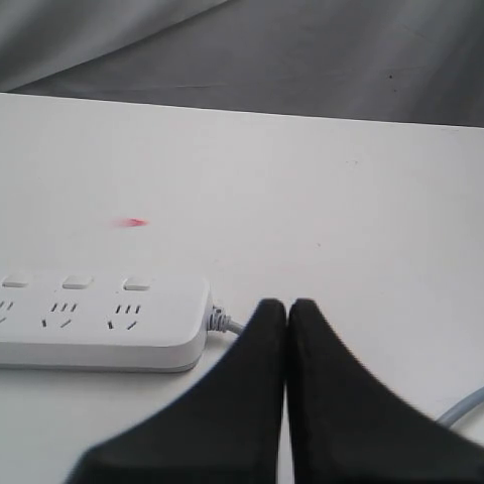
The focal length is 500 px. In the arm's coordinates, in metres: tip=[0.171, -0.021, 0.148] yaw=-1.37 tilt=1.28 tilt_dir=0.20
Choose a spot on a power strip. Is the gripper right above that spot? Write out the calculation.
Power strip: pixel (49, 320)
Spot straight below the gripper: below the image
Gap right in the image ≈ -0.143 m
Gap up in the image ≈ 0.140 m
Image right, in the arm's axes = (cos(yaw), sin(yaw)) = (cos(-1.37), sin(-1.37)) = (0.199, -0.980)
Image up, in the arm's axes = (-sin(yaw), cos(yaw)) = (0.980, 0.199)
Move = gap right × image right + gap up × image up = -0.143 × (0.199, -0.980) + 0.140 × (0.980, 0.199) = (0.109, 0.168) m
Target = tip + move = (0.171, -0.021) + (0.109, 0.168) = (0.280, 0.147) m
Length of the move = √(0.109² + 0.168²) = 0.200 m
Lined up (within 0.02 m)? 0.200 ≥ 0.02, so no
